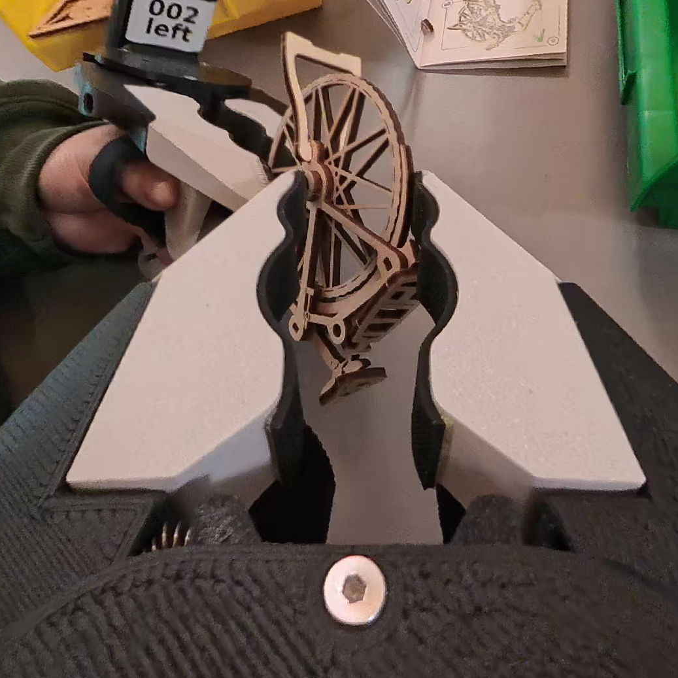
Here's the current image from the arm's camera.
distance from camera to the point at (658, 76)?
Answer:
206 mm
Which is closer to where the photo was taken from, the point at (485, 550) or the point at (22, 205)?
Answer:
The point at (485, 550)
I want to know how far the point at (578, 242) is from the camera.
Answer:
249 mm
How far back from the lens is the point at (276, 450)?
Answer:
77 mm
